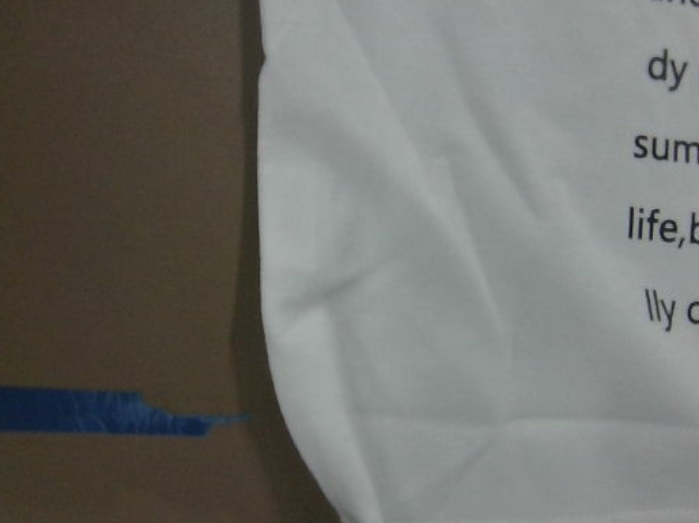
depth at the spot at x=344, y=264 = 156mm
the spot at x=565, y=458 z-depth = 172mm
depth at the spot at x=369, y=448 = 158mm
